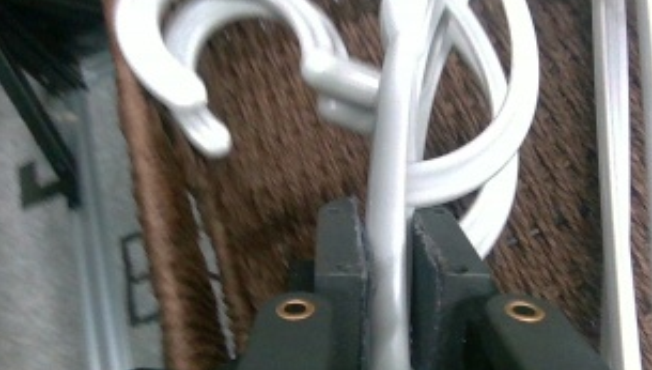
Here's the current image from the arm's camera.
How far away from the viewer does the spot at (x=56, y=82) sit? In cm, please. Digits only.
121
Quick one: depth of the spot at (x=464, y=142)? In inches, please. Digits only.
9
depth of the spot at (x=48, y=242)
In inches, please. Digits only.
42
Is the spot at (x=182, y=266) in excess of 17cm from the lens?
nope
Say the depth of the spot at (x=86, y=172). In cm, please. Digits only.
113
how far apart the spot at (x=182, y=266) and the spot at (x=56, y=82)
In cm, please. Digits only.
131
